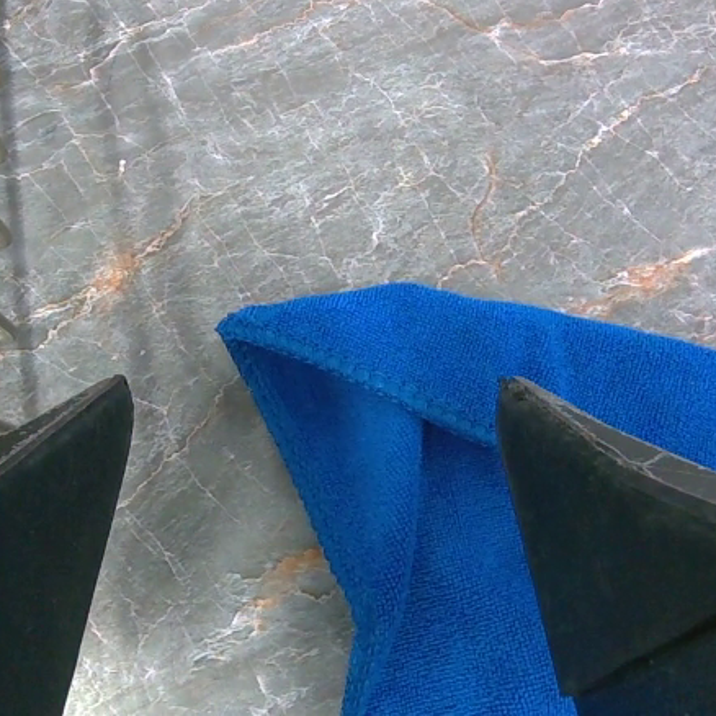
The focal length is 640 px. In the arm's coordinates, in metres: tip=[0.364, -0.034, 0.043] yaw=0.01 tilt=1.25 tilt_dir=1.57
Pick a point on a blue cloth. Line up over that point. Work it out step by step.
Blue cloth: at (371, 381)
Where the gripper would land: (308, 420)
Offset right in the image ≈ 0.016 m
Offset up in the image ≈ 0.008 m
Image right, in the arm's axes = (cos(yaw), sin(yaw)) = (cos(0.01), sin(0.01)) = (1.000, 0.010)
Image up, in the arm's axes = (-sin(yaw), cos(yaw)) = (-0.010, 1.000)
Move = offset right × image right + offset up × image up = 0.016 × (1.000, 0.010) + 0.008 × (-0.010, 1.000) = (0.016, 0.008) m
New position = tip + move = (0.364, -0.034) + (0.016, 0.008) = (0.380, -0.026) m
Distance to move = √(0.016² + 0.008²) = 0.018 m
Lined up before moving (within 0.02 m)? 0.018 < 0.02, so yes
